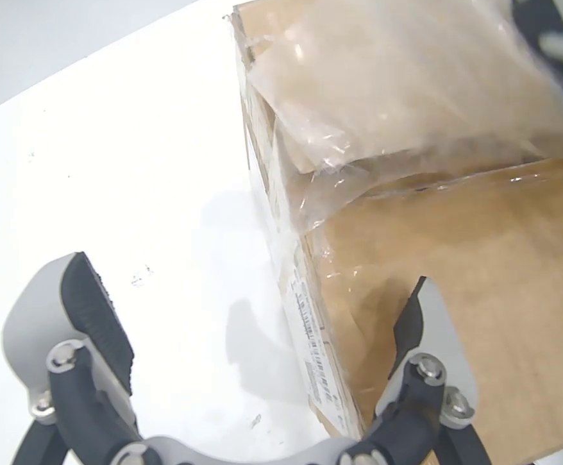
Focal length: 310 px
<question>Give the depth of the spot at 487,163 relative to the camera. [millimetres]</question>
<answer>It's roughly 155 millimetres from the lens.</answer>
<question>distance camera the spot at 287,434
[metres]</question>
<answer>The spot at 287,434 sits about 0.243 metres away.</answer>
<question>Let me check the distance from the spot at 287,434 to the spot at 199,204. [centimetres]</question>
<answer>Straight line: 22.7 centimetres.</answer>
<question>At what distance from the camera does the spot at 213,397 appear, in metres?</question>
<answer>0.248 metres.</answer>
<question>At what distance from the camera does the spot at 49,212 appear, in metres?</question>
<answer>0.293 metres or so.</answer>
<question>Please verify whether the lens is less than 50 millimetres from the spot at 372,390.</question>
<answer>Nope.</answer>
